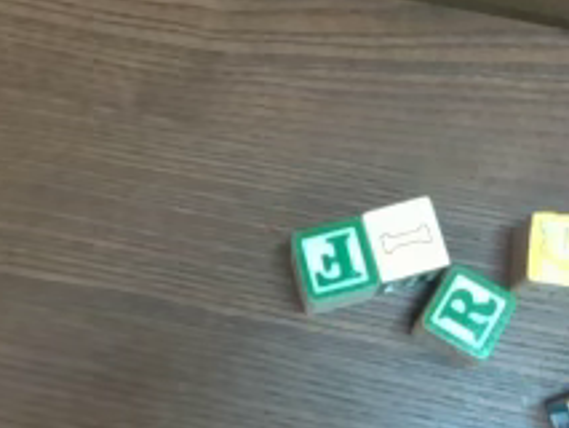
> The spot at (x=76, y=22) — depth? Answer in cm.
42.1cm
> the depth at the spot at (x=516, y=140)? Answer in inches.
16.0in
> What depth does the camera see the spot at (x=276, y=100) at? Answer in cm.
41.0cm
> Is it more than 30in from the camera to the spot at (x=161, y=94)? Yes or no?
No
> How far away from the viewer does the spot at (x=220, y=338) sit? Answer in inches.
14.9in
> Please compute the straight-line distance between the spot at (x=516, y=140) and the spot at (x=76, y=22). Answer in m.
0.214m
